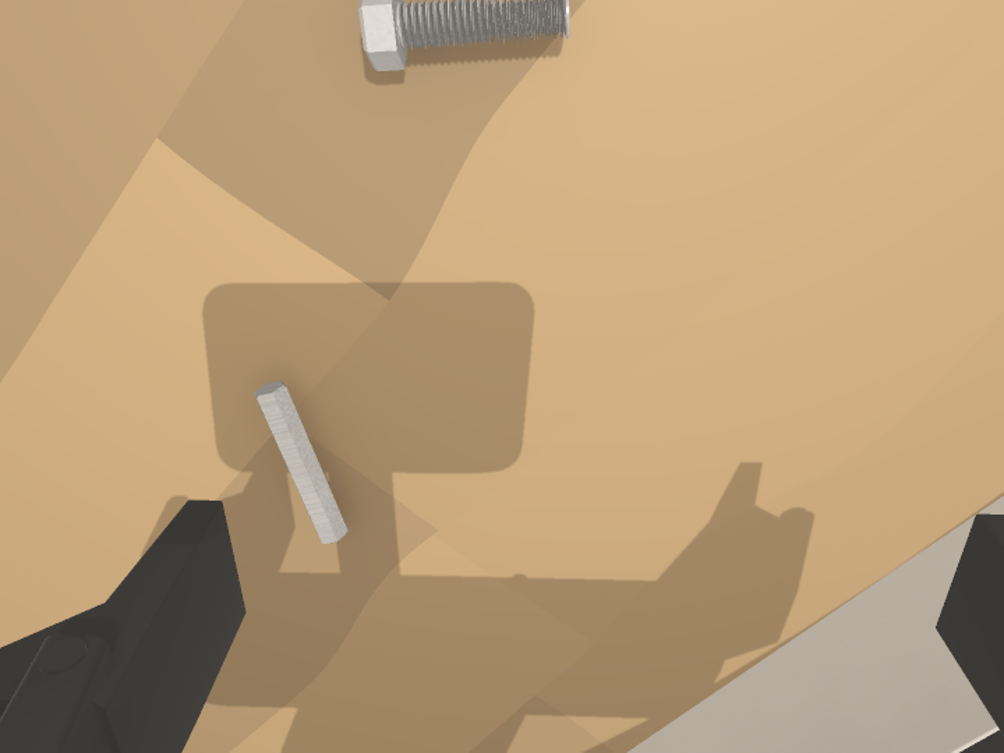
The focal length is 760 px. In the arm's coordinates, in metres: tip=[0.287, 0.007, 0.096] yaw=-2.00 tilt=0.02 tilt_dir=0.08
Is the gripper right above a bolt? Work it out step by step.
Bolt: at (452, 25)
Going straight down, the gripper lands at: (571, 368)
Gap right in the image ≈ -0.023 m
Gap up in the image ≈ 0.070 m
Image right, in the arm's axes = (cos(yaw), sin(yaw)) = (cos(-2.00), sin(-2.00)) = (-0.416, -0.909)
Image up, in the arm's axes = (-sin(yaw), cos(yaw)) = (0.909, -0.416)
Move = gap right × image right + gap up × image up = -0.023 × (-0.416, -0.909) + 0.070 × (0.909, -0.416) = (0.073, -0.008) m
Target = tip + move = (0.287, 0.007) + (0.073, -0.008) = (0.360, -0.001) m
Distance to move = √(0.073² + (-0.008)²) = 0.073 m
Lined up (within 0.02 m)? 0.073 ≥ 0.02, so no
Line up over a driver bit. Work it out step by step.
Driver bit: at (301, 460)
Going straight down, the gripper lands at: (571, 368)
Gap right in the image ≈ -0.062 m
Gap up in the image ≈ -0.022 m
Image right, in the arm's axes = (cos(yaw), sin(yaw)) = (cos(-2.00), sin(-2.00)) = (-0.416, -0.909)
Image up, in the arm's axes = (-sin(yaw), cos(yaw)) = (0.909, -0.416)
Move = gap right × image right + gap up × image up = -0.062 × (-0.416, -0.909) + (-0.022) × (0.909, -0.416) = (0.006, 0.066) m
Target = tip + move = (0.287, 0.007) + (0.006, 0.066) = (0.293, 0.073) m
Distance to move = √(0.006² + 0.066²) = 0.066 m
Lined up before the move (within 0.02 m)? 0.066 ≥ 0.02, so no
